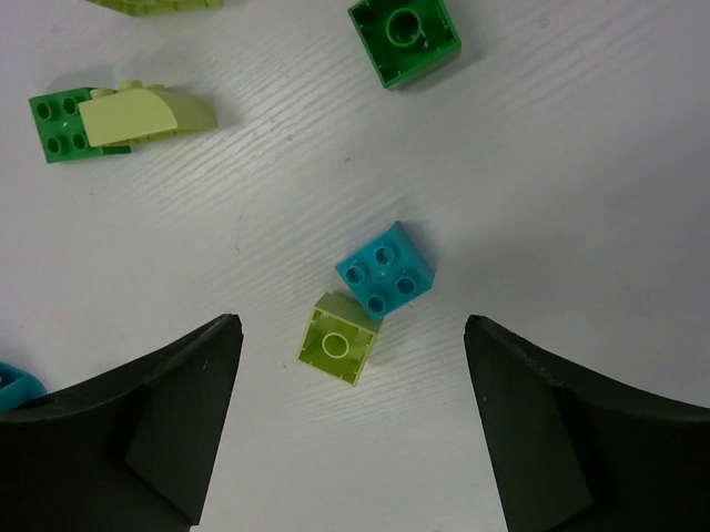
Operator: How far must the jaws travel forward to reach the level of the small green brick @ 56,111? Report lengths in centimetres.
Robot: 10.7cm
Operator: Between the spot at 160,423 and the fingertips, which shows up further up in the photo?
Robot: The fingertips
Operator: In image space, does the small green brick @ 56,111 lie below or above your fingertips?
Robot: Above
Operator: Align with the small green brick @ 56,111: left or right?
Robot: Left
